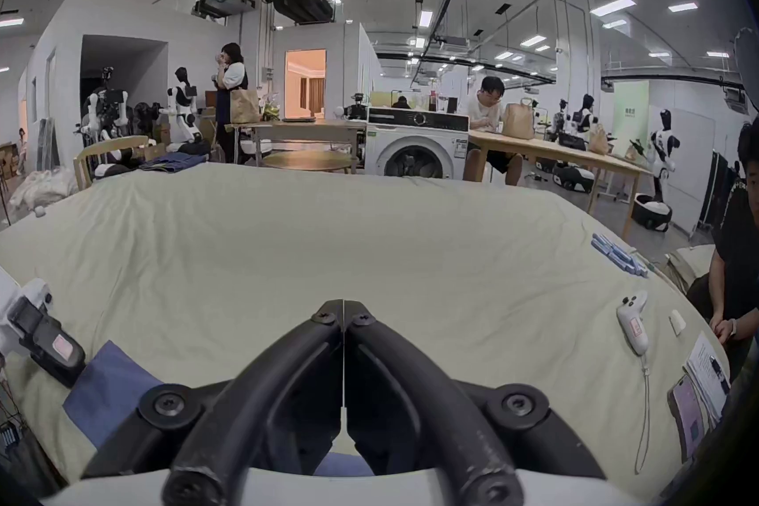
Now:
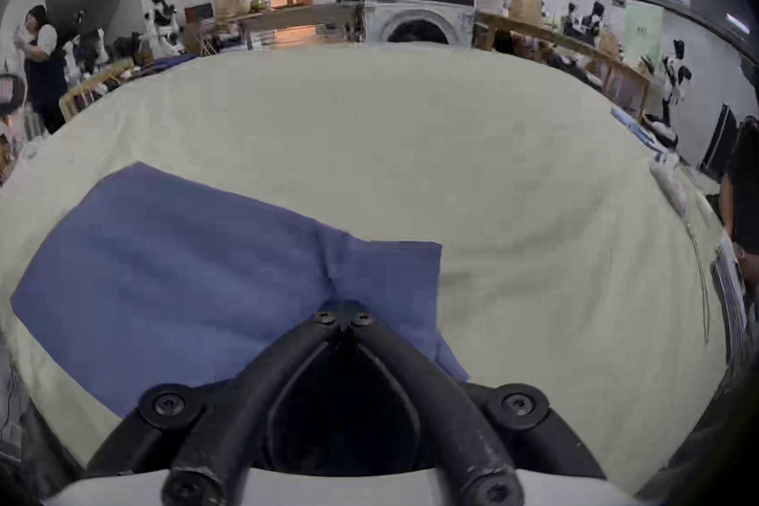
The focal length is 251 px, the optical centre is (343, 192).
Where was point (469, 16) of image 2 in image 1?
[462, 141]
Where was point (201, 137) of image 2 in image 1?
[204, 300]
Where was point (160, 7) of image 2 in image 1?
[183, 86]
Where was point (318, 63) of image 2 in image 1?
[313, 213]
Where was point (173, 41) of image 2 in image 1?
[190, 123]
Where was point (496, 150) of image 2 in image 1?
[445, 346]
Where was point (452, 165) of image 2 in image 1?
hidden
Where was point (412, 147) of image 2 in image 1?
hidden
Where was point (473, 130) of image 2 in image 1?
[432, 322]
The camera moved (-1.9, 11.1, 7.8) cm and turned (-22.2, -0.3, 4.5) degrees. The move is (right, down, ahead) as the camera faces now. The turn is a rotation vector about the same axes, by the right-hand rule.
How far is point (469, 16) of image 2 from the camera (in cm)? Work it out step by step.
In image 1: (462, 141)
Lens distortion: too large to triangulate
Depth ≈ 99.1 cm
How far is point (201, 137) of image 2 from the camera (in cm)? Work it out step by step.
In image 1: (204, 300)
Lens distortion: too large to triangulate
Depth ≈ 26.9 cm
